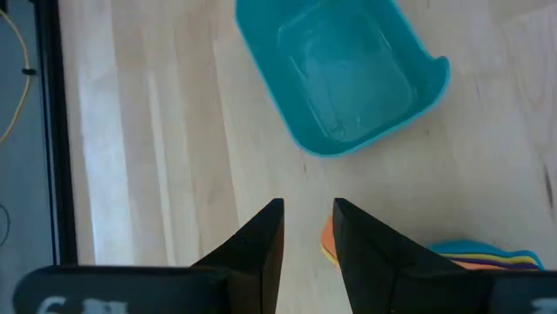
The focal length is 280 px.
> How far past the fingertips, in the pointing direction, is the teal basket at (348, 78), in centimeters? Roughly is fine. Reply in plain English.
For the fingertips to be even with the teal basket at (348, 78), the arm must advance 15 centimeters.
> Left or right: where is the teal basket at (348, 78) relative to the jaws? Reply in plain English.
With the gripper as reference, the teal basket at (348, 78) sits to the right.
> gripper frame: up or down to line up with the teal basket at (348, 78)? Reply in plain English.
For pointing at the teal basket at (348, 78), the required vertical shift in the gripper's frame is up.
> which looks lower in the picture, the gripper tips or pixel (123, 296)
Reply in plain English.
In the picture, pixel (123, 296) appears lower than the gripper tips.
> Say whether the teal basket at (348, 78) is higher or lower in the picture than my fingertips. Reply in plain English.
The teal basket at (348, 78) is higher in the picture.
